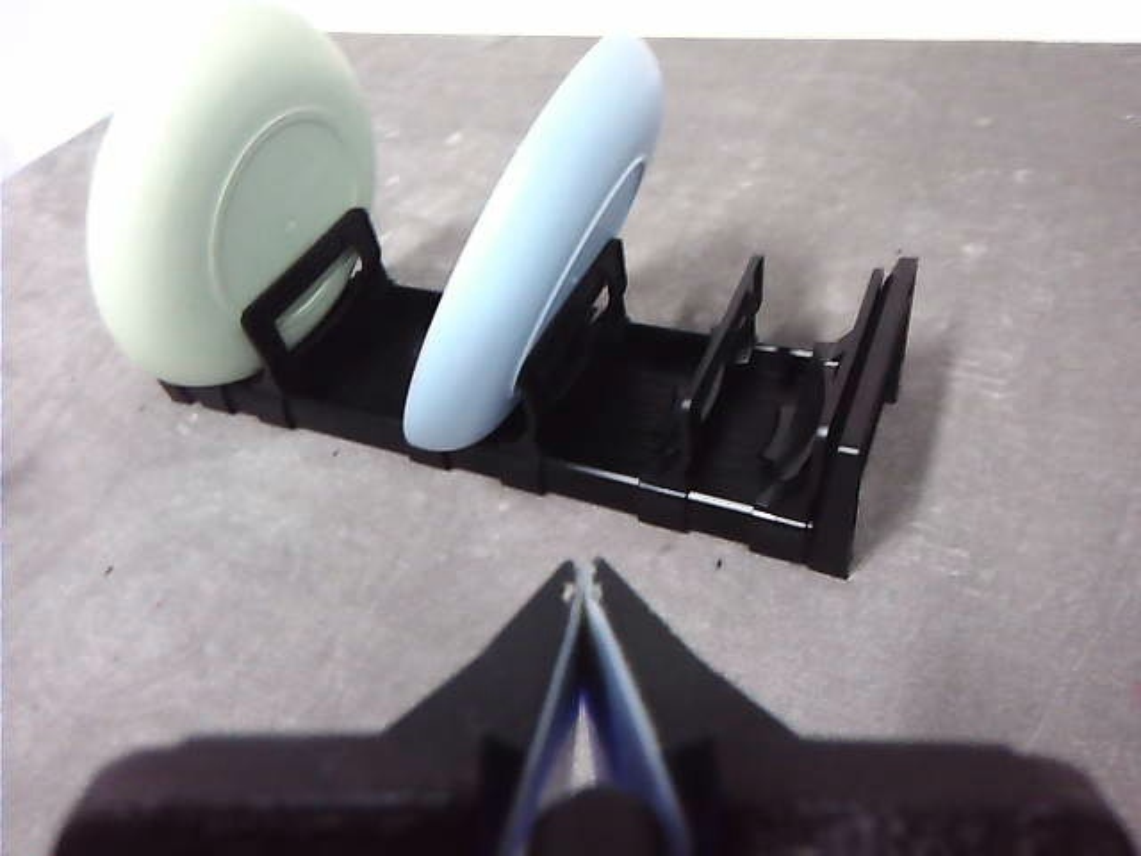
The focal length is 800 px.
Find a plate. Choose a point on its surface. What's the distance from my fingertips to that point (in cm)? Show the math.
Where the fingertips would meet: at (583, 580), depth ≈ 13.4 cm
Plate: at (560, 200), depth ≈ 26.9 cm
Forward = object depth - fingertip depth = 26.9 - 13.4 = 13.5 cm
Right of the fingertips ≈ -0.8 cm
Down from the fingertips ≈ -10.1 cm
Straight-line distance = sqrt(forward^2 + right^2 + down^2) = sqrt(13.5^2 + (-0.8)^2 + (-10.1)^2) = 16.9 cm
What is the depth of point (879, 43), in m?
0.656
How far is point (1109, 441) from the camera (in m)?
0.358
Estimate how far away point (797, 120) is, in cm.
59.3
